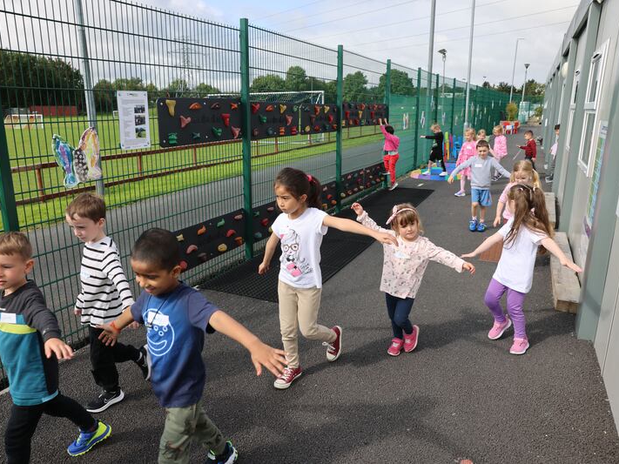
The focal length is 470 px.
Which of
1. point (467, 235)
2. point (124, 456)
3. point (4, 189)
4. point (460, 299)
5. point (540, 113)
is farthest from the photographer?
point (540, 113)

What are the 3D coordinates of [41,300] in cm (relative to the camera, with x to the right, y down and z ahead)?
(-143, 37, 246)

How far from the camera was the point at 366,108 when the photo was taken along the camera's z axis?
35.2ft

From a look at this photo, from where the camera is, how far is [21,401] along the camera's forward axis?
2.49 metres

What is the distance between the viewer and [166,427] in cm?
239

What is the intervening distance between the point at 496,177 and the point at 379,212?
2420mm

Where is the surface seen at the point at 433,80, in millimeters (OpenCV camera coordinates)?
(4342, -5294, 16496)

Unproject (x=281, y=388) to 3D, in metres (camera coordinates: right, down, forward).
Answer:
(-0.22, 1.21, 3.60)

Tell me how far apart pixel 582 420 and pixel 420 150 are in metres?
14.8

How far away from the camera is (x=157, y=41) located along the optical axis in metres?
4.73

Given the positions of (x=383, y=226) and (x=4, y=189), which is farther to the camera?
(x=383, y=226)

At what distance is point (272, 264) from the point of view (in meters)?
6.57

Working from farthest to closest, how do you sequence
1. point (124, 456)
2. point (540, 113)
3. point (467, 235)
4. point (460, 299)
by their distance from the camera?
point (540, 113) > point (467, 235) > point (460, 299) > point (124, 456)

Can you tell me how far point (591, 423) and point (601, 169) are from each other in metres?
2.27

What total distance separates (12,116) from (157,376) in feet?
7.94

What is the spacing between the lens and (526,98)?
71296 mm

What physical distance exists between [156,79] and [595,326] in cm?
485

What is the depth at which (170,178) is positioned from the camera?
5147mm

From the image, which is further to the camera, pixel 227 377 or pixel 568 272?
pixel 568 272

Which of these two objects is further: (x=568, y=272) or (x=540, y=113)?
(x=540, y=113)

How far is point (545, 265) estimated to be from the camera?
652cm

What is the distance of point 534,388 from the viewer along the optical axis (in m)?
3.65

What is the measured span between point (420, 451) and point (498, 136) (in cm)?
1217
